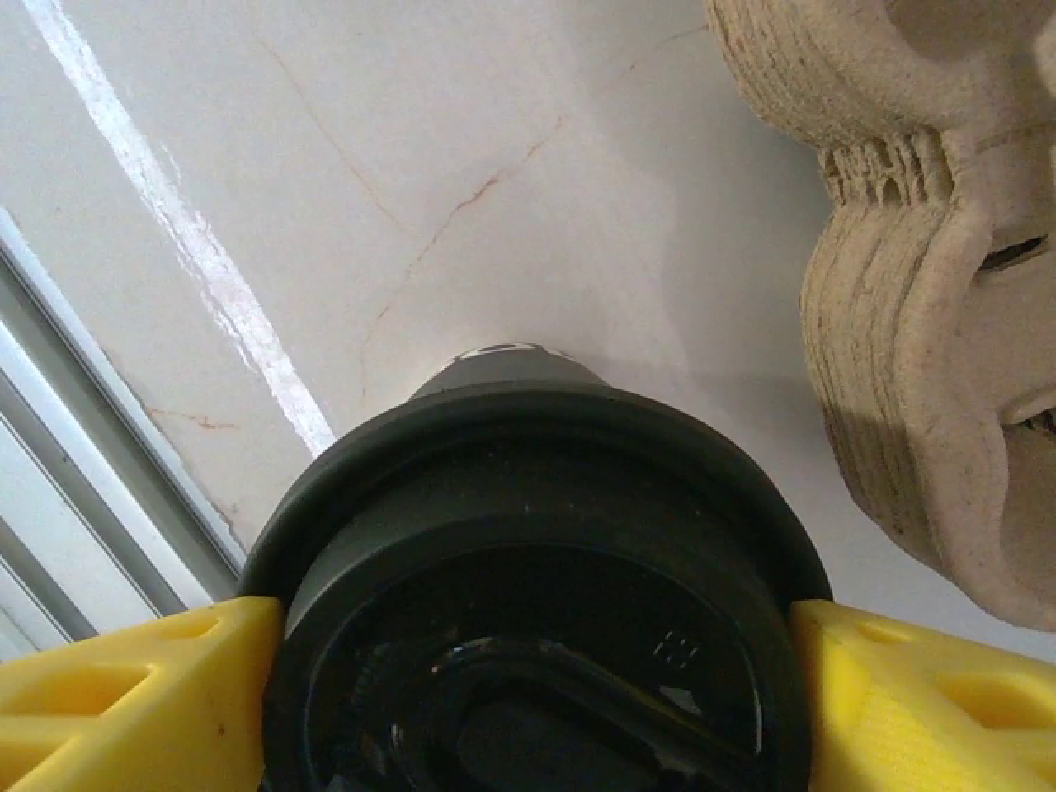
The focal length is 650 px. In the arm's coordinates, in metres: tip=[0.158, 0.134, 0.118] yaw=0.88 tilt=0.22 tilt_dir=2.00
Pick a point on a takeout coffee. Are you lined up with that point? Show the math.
Takeout coffee: at (528, 561)
Going straight down, the gripper lands at: (534, 627)
Gap right in the image ≈ -0.002 m
Gap up in the image ≈ 0.019 m
Image right, in the arm's axes = (cos(yaw), sin(yaw)) = (cos(0.88), sin(0.88)) = (0.637, 0.771)
Image up, in the arm's axes = (-sin(yaw), cos(yaw)) = (-0.771, 0.637)
Move = gap right × image right + gap up × image up = -0.002 × (0.637, 0.771) + 0.019 × (-0.771, 0.637) = (-0.016, 0.011) m
Goal = tip + move = (0.158, 0.134) + (-0.016, 0.011) = (0.142, 0.145) m
Distance to move = √((-0.016)² + 0.011²) = 0.019 m
Lined up (within 0.02 m)? 0.019 < 0.02, so yes
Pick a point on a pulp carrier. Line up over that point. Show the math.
Pulp carrier: at (941, 330)
Going straight down, the gripper lands at: (534, 627)
Gap right in the image ≈ 0.074 m
Gap up in the image ≈ 0.039 m
Image right, in the arm's axes = (cos(yaw), sin(yaw)) = (cos(0.88), sin(0.88)) = (0.637, 0.771)
Image up, in the arm's axes = (-sin(yaw), cos(yaw)) = (-0.771, 0.637)
Move = gap right × image right + gap up × image up = 0.074 × (0.637, 0.771) + 0.039 × (-0.771, 0.637) = (0.017, 0.082) m
Goal = tip + move = (0.158, 0.134) + (0.017, 0.082) = (0.175, 0.216) m
Distance to move = √(0.017² + 0.082²) = 0.084 m
Lined up before the move (within 0.02 m)? 0.084 ≥ 0.02, so no
